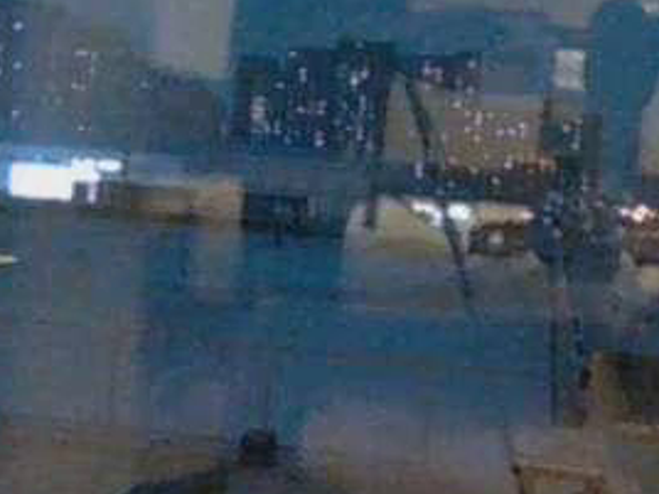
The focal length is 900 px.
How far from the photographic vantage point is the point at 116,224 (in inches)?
26.67

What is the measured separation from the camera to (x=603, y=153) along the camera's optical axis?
619mm

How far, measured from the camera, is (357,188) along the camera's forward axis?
0.652 metres

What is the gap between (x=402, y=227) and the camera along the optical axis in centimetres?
64.8

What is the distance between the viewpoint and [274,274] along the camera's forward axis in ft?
2.142

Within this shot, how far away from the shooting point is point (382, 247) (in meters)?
0.649

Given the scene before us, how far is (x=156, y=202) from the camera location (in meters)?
0.673

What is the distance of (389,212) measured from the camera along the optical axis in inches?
25.53

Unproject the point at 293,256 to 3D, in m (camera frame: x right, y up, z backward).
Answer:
(-0.025, -0.007, -0.656)
